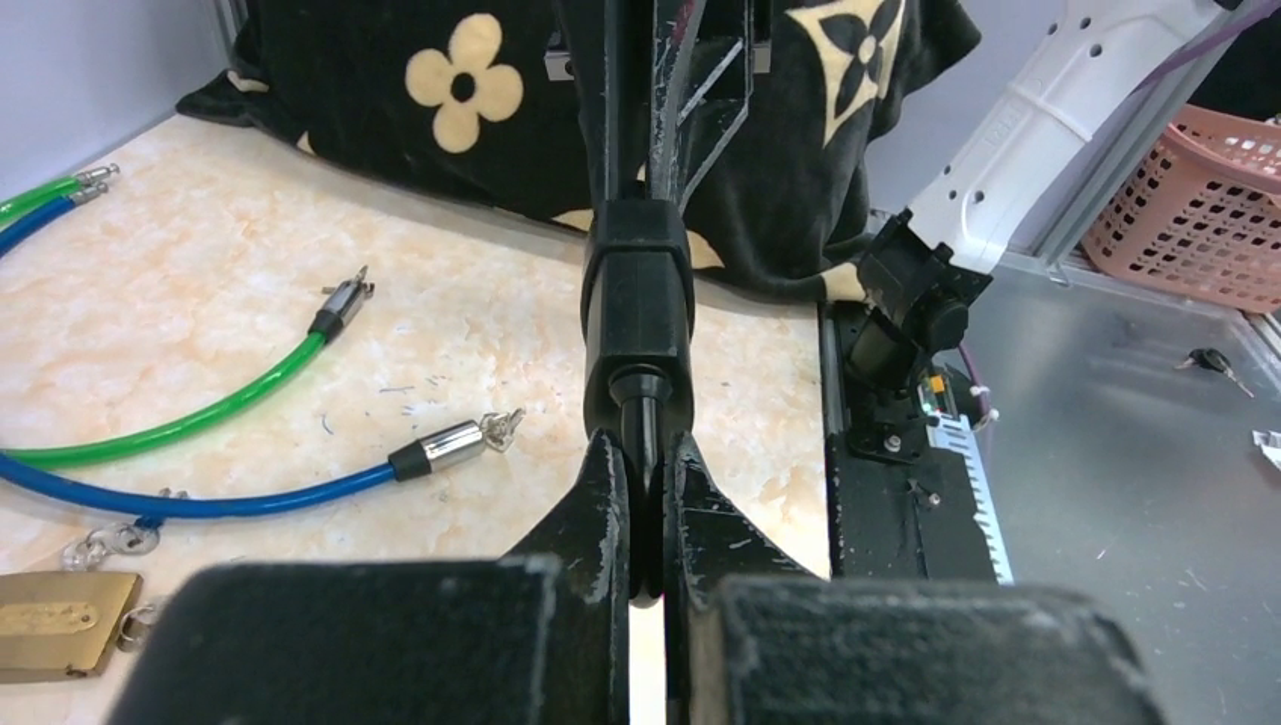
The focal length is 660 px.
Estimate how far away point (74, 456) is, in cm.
39.3
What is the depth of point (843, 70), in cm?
55.1
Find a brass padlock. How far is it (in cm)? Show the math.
Location: (64, 607)
Opposite edges: (70, 571), (70, 678)
Apparent span = 678 - 571 = 107 px
Physical span ≈ 5.4 cm
Depth = focal length × physical span / apparent span = 660 × 5.4 / 107 = 33.3 cm
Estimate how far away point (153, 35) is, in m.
0.672
